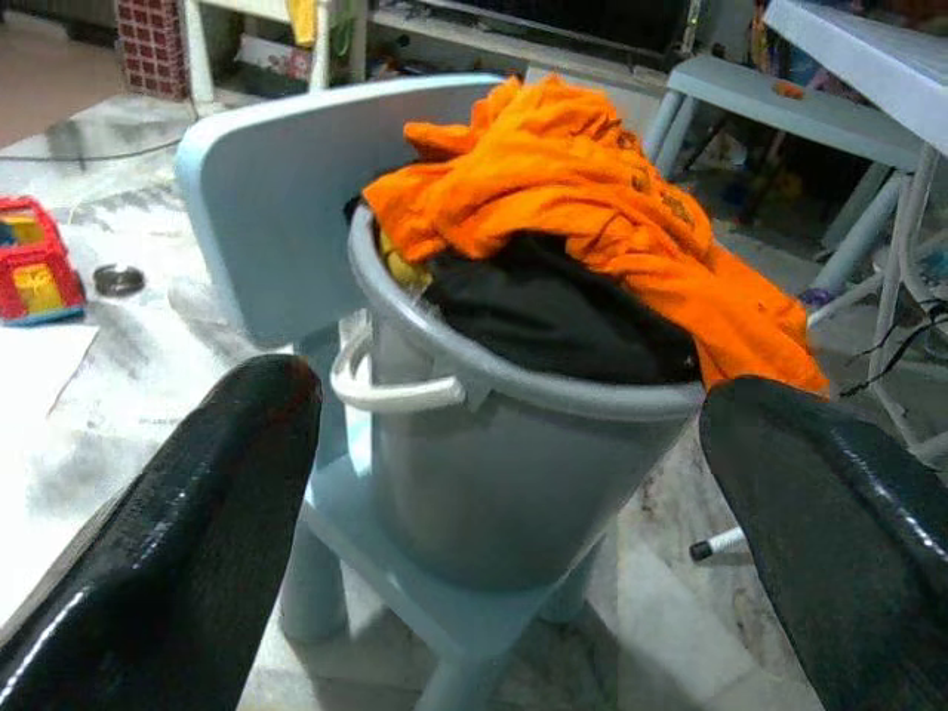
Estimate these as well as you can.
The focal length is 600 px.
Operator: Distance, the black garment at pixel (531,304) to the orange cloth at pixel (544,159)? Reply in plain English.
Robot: I get 105 millimetres.
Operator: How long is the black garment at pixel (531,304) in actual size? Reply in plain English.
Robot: 158 millimetres.
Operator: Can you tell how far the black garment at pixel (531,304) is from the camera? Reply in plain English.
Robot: That's 336 millimetres.
